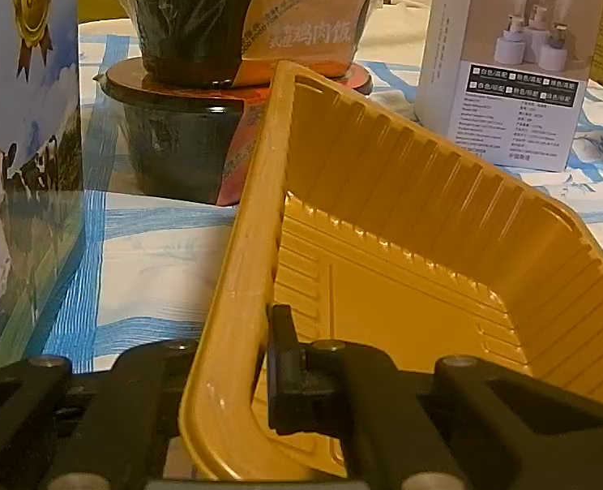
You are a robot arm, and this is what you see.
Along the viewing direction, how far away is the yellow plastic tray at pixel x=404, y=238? approx. 35.2 cm
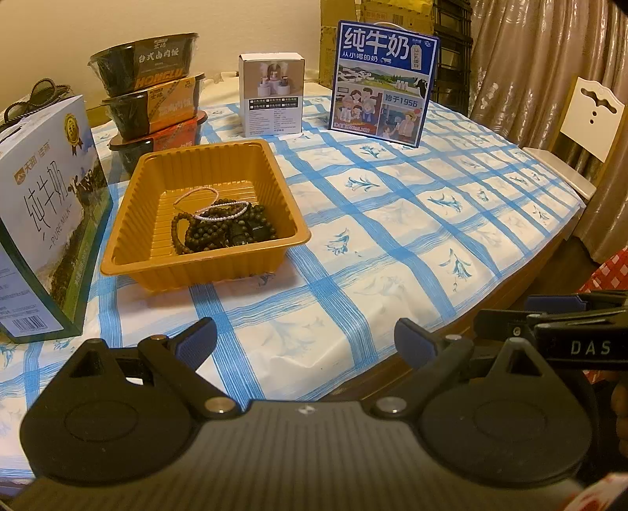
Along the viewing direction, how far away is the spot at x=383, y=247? approx. 36.7 cm
